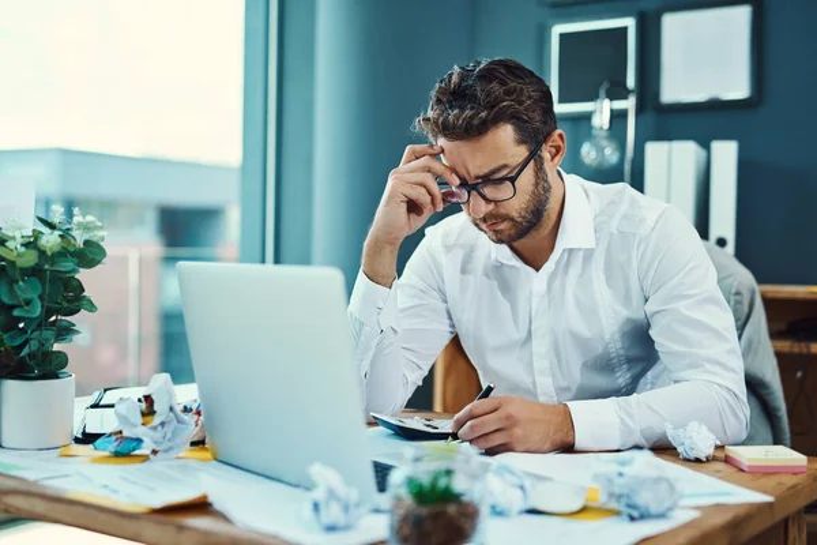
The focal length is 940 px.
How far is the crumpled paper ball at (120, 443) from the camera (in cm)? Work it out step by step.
Edges: (96, 439), (140, 449)
Physical span ≈ 5.9 cm
Span in the image = √((140 - 96)² + (449 - 439)²) = 45 px
Depth = focal length × physical span / span in the image = 940 × 5.9 / 45 = 123.2 cm
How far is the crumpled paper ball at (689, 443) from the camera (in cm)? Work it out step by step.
Edges: (669, 441), (719, 441)
Physical span ≈ 6.7 cm
Span in the image = 719 - 669 = 50 px
Depth = focal length × physical span / span in the image = 940 × 6.7 / 50 = 126.0 cm
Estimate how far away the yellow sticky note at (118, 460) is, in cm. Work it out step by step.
Edges: (88, 459), (148, 459)
Physical span ≈ 7.9 cm
Span in the image = 148 - 88 = 60 px
Depth = focal length × physical span / span in the image = 940 × 7.9 / 60 = 123.8 cm
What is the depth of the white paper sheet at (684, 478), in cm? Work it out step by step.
Edges: (532, 454), (773, 501)
Physical span ≈ 29.6 cm
Span in the image = √((773 - 532)² + (501 - 454)²) = 246 px
Depth = focal length × physical span / span in the image = 940 × 29.6 / 246 = 113.1 cm
